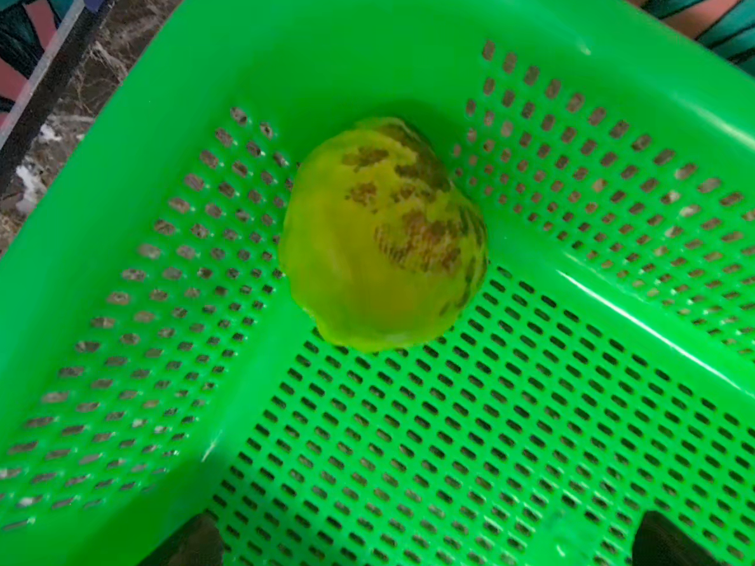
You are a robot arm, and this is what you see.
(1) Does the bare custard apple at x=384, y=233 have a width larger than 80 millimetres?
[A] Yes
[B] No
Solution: [B]
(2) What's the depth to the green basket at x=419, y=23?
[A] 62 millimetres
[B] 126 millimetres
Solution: [B]
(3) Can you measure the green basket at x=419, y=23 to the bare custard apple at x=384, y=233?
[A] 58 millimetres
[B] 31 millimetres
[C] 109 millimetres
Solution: [A]
